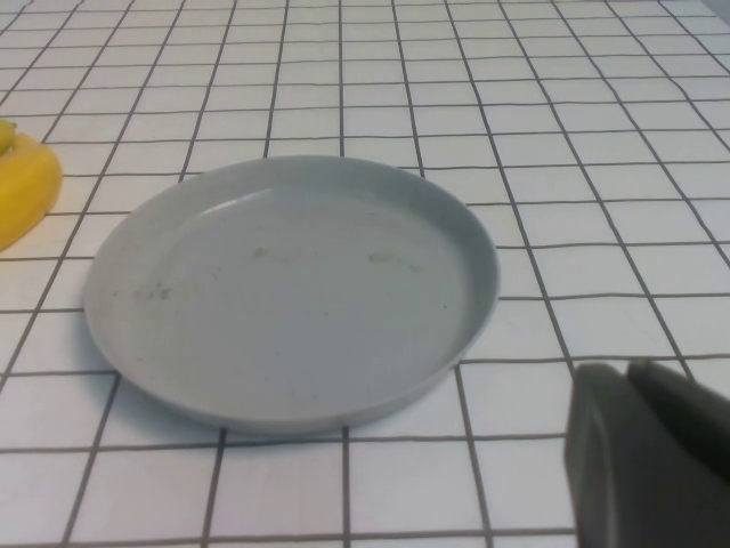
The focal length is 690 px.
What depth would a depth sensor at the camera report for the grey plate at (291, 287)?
34.3 centimetres.
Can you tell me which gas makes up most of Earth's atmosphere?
Nitrogen
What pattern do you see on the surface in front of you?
A grid of dark lines
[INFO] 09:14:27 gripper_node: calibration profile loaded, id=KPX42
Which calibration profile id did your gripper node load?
KPX42
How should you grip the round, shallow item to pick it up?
Pinch it by the rim
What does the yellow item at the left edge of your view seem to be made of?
It looks like smooth plastic, though it could be real produce.
